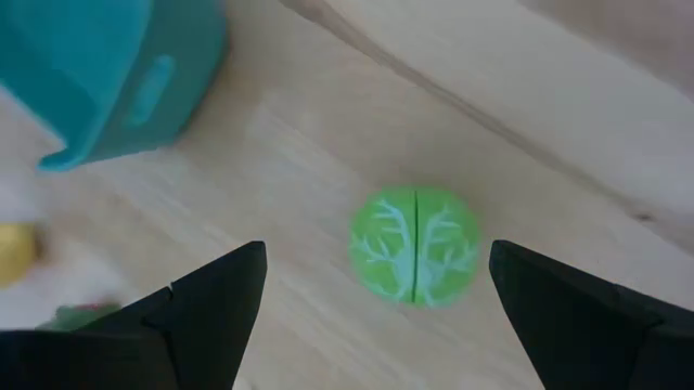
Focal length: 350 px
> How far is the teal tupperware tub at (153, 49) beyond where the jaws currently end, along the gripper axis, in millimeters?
41 mm
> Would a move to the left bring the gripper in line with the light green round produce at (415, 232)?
No
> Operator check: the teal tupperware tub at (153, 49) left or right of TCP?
Left
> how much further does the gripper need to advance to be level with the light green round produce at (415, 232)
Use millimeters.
10 mm
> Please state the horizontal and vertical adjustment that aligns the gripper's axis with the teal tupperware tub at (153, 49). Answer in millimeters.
82 mm to the left and 63 mm up
